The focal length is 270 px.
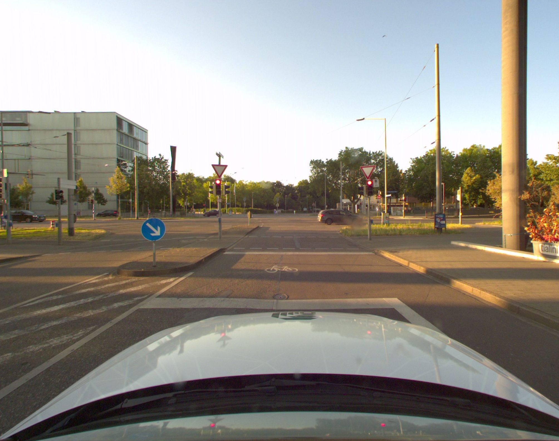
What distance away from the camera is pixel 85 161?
70.1 meters

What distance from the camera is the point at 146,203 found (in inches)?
2876

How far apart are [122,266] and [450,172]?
228 feet

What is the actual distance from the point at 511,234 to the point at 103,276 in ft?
40.9

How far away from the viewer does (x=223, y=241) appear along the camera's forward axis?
44.7 ft

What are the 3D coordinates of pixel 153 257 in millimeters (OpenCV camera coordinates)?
(-3949, 1140, 8733)

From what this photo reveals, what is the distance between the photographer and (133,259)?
371 inches

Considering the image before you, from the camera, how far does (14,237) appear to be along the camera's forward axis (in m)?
17.0

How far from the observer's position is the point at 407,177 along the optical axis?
6735 cm

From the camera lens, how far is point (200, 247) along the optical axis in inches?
426

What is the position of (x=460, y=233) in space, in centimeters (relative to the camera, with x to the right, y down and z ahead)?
(1101, 79, 1595)

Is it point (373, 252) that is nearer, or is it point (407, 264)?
point (407, 264)

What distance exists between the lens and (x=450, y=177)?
186ft

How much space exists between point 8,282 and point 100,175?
7556 centimetres

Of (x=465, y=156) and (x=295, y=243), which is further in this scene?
(x=465, y=156)

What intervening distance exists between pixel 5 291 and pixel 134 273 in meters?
2.32

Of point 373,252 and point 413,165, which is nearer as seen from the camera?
point 373,252

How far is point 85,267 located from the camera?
8.37 m

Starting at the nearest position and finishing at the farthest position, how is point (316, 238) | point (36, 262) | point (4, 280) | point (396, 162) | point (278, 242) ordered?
point (4, 280)
point (36, 262)
point (278, 242)
point (316, 238)
point (396, 162)

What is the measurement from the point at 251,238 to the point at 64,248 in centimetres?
906

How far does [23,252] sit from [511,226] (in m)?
19.6

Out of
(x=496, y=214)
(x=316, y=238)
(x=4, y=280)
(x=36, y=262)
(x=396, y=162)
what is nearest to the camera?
(x=4, y=280)

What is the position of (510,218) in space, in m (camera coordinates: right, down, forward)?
(7.99, -0.07, 8.99)
